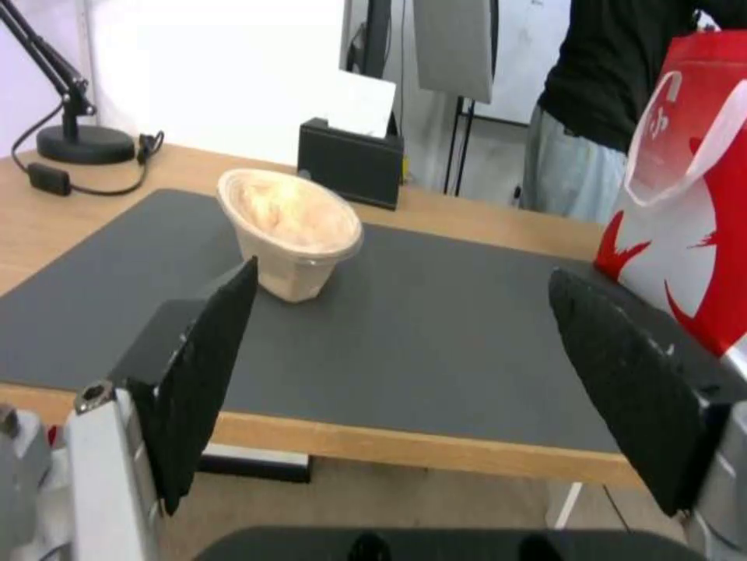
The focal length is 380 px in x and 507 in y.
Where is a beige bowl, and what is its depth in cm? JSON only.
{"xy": [292, 223], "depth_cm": 49.7}
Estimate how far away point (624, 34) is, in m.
1.170
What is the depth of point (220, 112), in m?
0.856
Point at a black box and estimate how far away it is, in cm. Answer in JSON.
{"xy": [359, 166], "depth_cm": 72.4}
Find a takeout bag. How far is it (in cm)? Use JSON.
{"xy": [673, 246], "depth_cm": 50.8}
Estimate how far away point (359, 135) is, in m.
0.717
